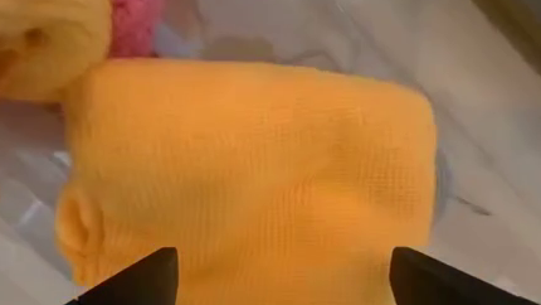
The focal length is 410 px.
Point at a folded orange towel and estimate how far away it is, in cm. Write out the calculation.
Pixel: (256, 217)
Endpoints: (60, 203), (427, 237)
Apparent size = √((427 − 60)² + (237 − 203)²) = 369 px
Actual size ≈ 11.7 cm
Depth = focal length × actual size ÷ apparent size = 410 × 11.7 ÷ 369 = 13.0 cm
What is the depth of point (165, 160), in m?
0.117
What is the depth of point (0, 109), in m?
0.160
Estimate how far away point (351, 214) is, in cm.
12.8
